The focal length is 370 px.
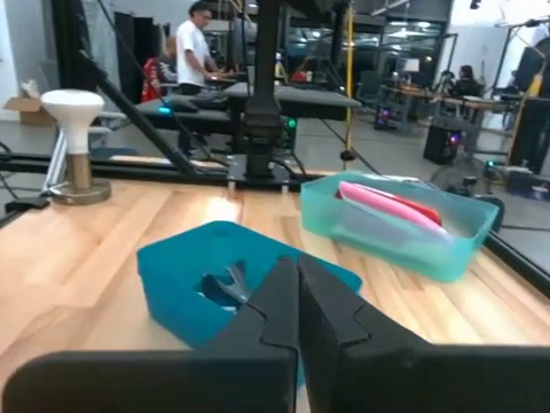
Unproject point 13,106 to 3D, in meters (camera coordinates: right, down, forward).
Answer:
(-3.181, -1.218, 4.339)

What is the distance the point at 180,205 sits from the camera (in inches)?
24.98

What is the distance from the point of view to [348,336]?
0.06 meters

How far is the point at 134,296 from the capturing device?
0.39 meters

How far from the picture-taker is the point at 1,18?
4.02 meters

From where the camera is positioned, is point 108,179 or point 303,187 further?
point 108,179

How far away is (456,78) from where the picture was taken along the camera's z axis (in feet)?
16.28

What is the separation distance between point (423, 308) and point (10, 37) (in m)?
5.29

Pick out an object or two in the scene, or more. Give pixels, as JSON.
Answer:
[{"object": "red stapler", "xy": [423, 211]}]

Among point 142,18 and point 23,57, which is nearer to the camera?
point 23,57

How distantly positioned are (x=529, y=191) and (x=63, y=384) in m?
4.30

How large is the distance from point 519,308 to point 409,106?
5445 millimetres

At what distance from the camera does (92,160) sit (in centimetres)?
77.0

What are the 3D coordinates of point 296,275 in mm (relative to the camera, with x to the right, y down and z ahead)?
(5, 17, 89)

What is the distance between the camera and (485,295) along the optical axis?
45.7 centimetres

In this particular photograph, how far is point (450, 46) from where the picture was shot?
4959 millimetres

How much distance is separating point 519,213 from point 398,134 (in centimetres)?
272.7
